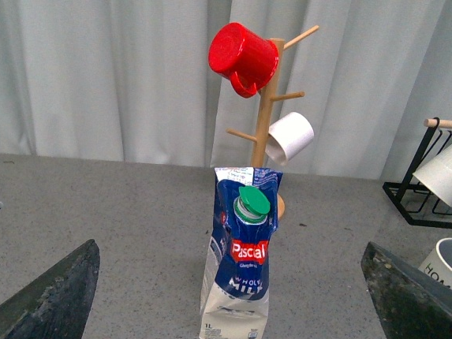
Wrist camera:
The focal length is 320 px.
Prompt: Determine which of the wooden mug tree and the red cup at pixel <242, 57> is closer to the gripper's fingertips and name it. Format: JSON
Response: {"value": "red cup"}

Prompt: Is the tool center point of the end effector to the left of the small white cup at pixel <291, 133>? Format: JSON
Response: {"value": true}

Prompt: To be placed on the red cup at pixel <242, 57>, does the small white cup at pixel <291, 133> have to go down or up in the frame? Format: JSON
Response: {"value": "up"}

